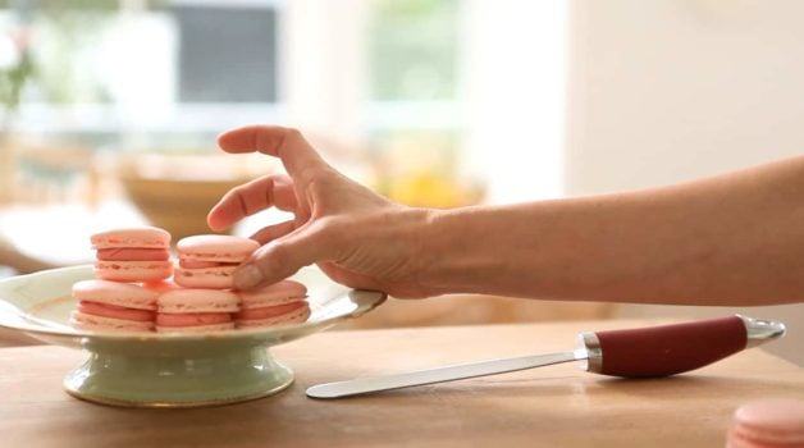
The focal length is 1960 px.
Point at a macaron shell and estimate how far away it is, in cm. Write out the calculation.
Pixel: (115, 295)
Edge pixels: (72, 288), (155, 300)
Size in the image = √((155 − 72)² + (300 − 288)²) = 84 px
Real size ≈ 4.2 cm
Depth = focal length × real size / size in the image = 1960 × 4.2 / 84 = 98.0 cm
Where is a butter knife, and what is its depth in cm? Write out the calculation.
Pixel: (599, 353)
Edge pixels: (307, 392), (784, 330)
Size in the image = √((784 − 307)² + (392 − 330)²) = 481 px
Real size ≈ 26.1 cm
Depth = focal length × real size / size in the image = 1960 × 26.1 / 481 = 106.4 cm
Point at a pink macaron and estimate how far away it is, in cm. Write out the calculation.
Pixel: (113, 306)
Edge pixels: (78, 304), (155, 310)
Size in the image = √((155 − 78)² + (310 − 304)²) = 77 px
Real size ≈ 3.9 cm
Depth = focal length × real size / size in the image = 1960 × 3.9 / 77 = 99.3 cm
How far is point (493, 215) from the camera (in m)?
1.053
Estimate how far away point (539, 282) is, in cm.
105.6
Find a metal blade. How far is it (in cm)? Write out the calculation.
Pixel: (441, 375)
Edge pixels: (307, 393), (584, 355)
Size in the image = √((584 − 307)² + (393 − 355)²) = 280 px
Real size ≈ 14.7 cm
Depth = focal length × real size / size in the image = 1960 × 14.7 / 280 = 102.9 cm
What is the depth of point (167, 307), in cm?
98.5
